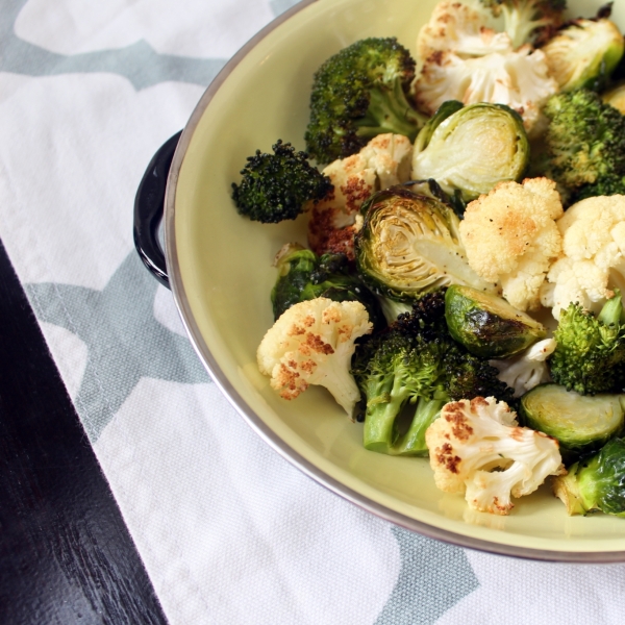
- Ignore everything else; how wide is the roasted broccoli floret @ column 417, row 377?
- 0.050 m
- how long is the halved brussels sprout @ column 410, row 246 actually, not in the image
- 0.050 m
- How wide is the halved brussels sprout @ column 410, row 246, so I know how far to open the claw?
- 0.036 m
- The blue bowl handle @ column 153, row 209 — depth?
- 0.329 m
